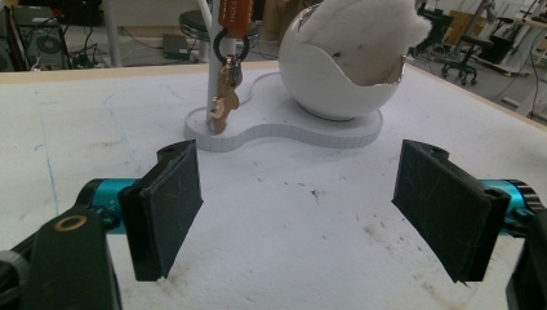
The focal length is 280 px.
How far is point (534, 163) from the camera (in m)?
0.37
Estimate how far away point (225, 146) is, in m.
0.26
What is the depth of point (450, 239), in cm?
7.7
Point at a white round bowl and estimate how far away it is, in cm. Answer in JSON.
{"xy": [334, 100], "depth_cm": 27.9}
